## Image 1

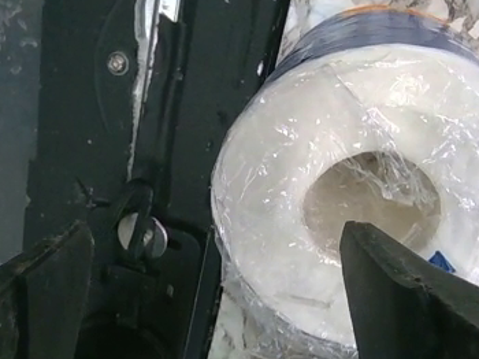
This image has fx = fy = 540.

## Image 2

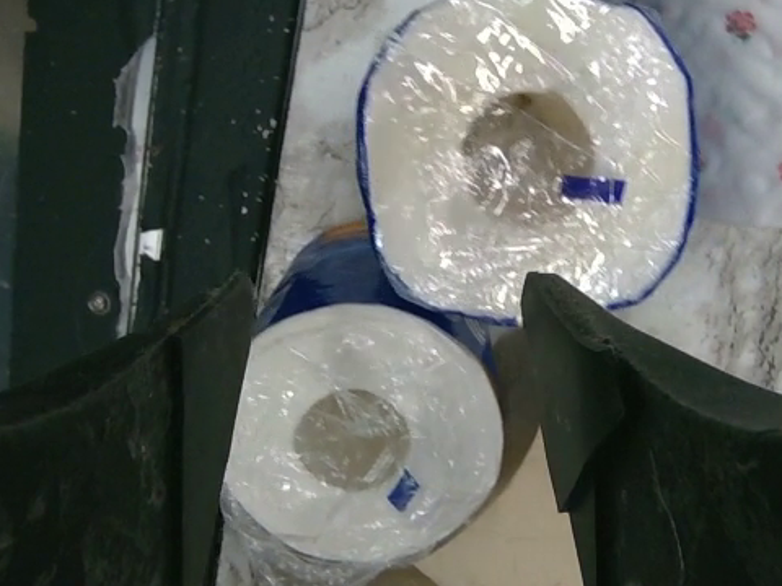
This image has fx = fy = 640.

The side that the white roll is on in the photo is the right.
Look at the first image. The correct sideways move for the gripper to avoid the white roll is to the left.
